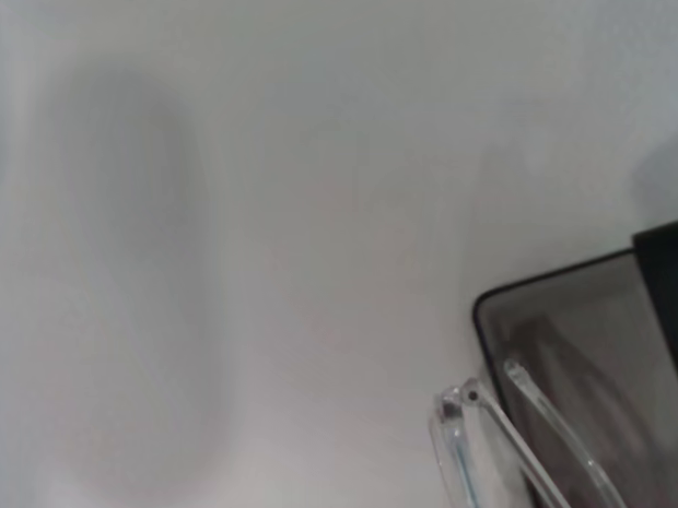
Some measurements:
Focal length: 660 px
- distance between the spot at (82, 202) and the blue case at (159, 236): No blue case in this image
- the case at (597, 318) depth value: 9 inches
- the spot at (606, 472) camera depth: 9 inches
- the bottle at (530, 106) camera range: Not in the image
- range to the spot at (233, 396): 10 inches
